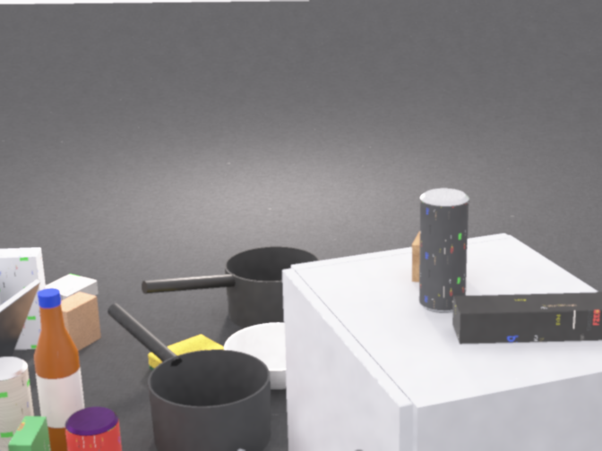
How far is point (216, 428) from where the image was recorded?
4.437 feet

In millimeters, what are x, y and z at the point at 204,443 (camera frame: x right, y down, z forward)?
(-128, 290, 1360)

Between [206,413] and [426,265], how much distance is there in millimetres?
385

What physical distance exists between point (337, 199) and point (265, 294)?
2.392 feet

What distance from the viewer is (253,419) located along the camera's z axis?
1.378 m

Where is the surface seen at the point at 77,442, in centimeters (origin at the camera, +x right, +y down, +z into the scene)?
(-27.3, 26.6, 124.4)

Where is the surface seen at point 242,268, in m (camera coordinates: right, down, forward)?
(-0.108, 0.080, 1.875)

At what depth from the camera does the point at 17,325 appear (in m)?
1.554

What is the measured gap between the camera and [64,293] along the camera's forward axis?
1875 mm

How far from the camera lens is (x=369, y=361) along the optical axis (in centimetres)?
106.0

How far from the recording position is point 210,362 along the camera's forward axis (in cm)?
150.3

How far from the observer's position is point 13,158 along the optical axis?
9.349 ft

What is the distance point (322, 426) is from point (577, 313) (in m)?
0.332

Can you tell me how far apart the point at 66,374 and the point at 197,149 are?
1.557 meters

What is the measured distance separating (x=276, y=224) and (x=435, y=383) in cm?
129.4

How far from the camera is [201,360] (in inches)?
59.01

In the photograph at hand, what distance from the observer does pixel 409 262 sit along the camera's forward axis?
1.311 metres
